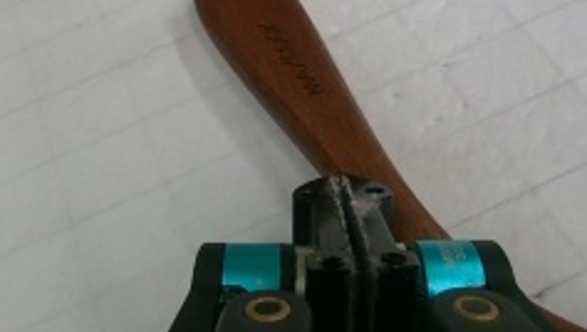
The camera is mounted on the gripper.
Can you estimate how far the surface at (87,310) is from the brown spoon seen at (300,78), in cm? Around 6.7 cm, point to point.
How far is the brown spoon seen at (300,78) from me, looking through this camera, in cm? Close to 10.7 cm.
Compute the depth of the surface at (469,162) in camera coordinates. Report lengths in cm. That's 12.0 cm.
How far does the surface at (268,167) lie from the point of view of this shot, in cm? Its depth is about 12.6 cm.
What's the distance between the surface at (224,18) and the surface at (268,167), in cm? Roughly 3.4 cm in a straight line.
